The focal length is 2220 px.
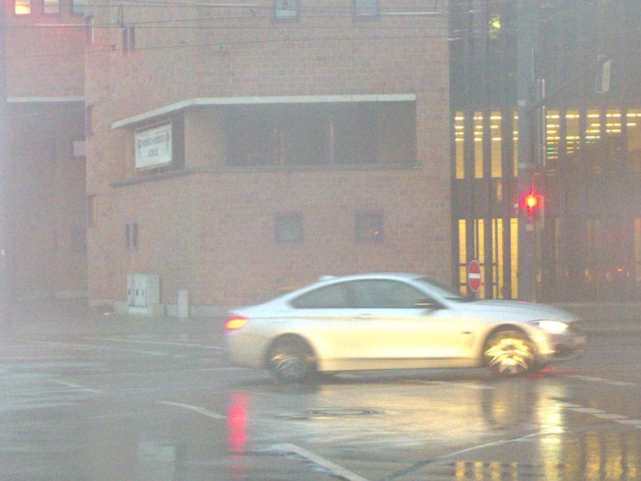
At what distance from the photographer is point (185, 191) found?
2768 inches

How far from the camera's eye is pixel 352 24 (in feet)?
219

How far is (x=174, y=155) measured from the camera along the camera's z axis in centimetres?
7230

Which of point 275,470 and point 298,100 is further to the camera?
point 298,100

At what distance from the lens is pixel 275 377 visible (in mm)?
28701

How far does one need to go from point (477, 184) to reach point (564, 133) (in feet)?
29.9

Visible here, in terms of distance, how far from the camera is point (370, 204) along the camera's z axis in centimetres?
6670

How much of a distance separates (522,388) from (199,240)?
1626 inches

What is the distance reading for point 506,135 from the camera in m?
66.8

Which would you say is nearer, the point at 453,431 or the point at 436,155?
the point at 453,431

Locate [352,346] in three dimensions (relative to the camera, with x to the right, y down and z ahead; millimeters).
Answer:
(401, 1338, 28264)

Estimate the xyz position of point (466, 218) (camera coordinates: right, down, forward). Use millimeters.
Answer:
(4349, -657, 66711)

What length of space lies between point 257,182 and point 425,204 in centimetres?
511

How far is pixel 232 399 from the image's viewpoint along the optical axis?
2866cm

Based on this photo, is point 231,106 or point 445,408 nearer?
point 445,408

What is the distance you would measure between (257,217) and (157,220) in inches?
333

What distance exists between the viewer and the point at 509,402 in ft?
91.1

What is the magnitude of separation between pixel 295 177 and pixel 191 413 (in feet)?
126

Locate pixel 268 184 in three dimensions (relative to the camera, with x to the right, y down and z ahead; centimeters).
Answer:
(-156, -166, 6675)

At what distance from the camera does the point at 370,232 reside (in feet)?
219

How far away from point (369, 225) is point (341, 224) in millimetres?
832
